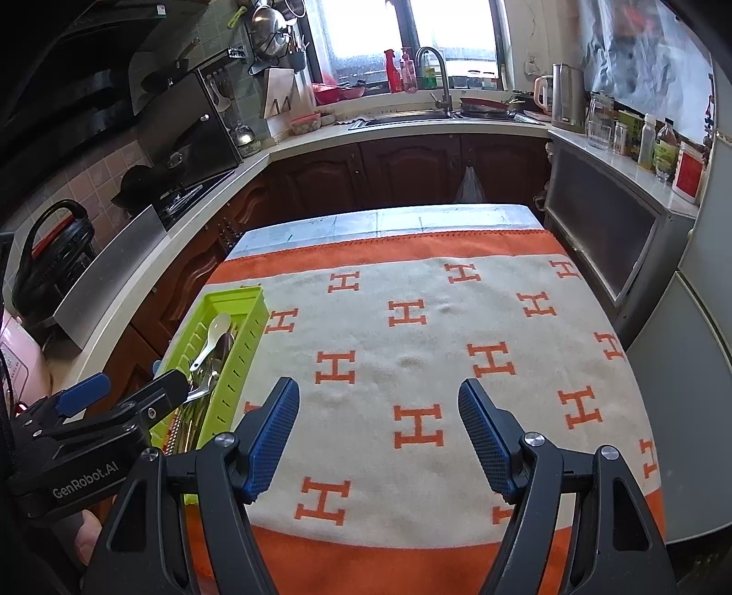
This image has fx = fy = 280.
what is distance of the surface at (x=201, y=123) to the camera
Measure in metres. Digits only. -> 0.467
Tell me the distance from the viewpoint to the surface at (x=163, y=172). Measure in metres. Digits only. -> 0.563
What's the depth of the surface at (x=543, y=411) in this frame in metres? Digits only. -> 0.238
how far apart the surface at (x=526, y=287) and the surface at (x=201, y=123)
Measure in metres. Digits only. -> 0.788
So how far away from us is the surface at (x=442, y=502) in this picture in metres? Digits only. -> 0.200
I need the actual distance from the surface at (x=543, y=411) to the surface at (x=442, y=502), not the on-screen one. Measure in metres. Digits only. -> 0.134
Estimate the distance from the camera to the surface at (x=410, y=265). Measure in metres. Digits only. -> 0.425
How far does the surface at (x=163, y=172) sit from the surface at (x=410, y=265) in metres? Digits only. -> 0.775
